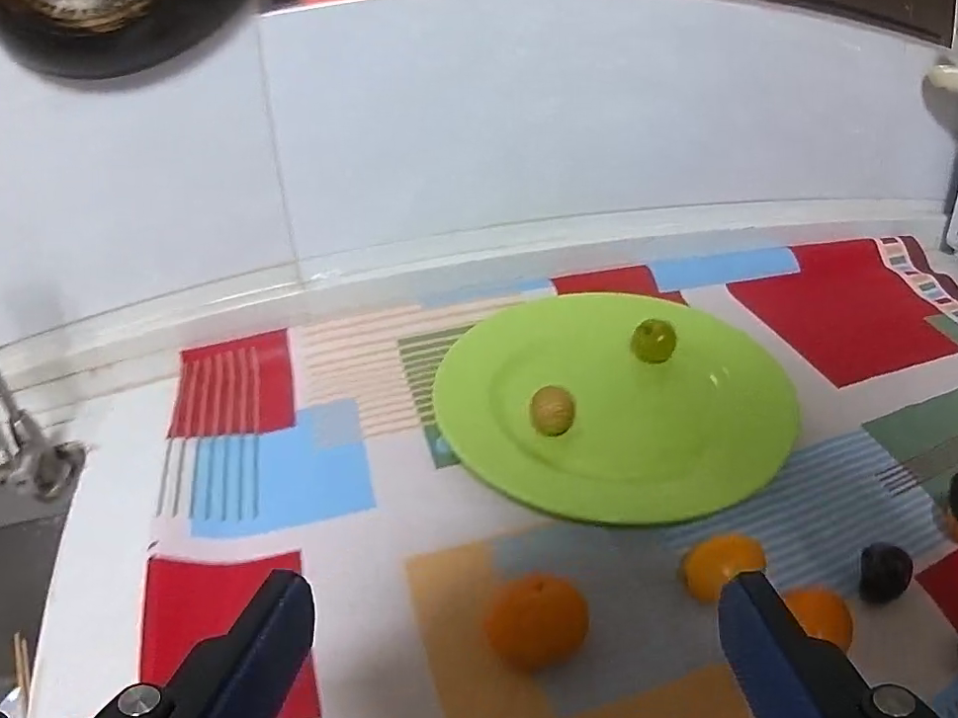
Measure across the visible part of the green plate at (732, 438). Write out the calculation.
Physical span ~ 21.5 cm
Edges: (434, 409), (800, 409)
Span in pixels = 800 - 434 = 366 px
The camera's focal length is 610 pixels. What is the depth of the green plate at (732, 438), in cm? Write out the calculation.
Depth = focal length * physical span / span in pixels = 610 * 21.5 / 366 = 35.8 cm
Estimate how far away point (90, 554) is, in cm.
28.2
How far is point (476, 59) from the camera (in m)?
0.36
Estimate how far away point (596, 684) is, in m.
0.23
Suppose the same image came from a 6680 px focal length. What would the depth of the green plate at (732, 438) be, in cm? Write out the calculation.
Depth = focal length * physical span / span in pixels = 6680 * 21.5 / 366 = 392.4 cm
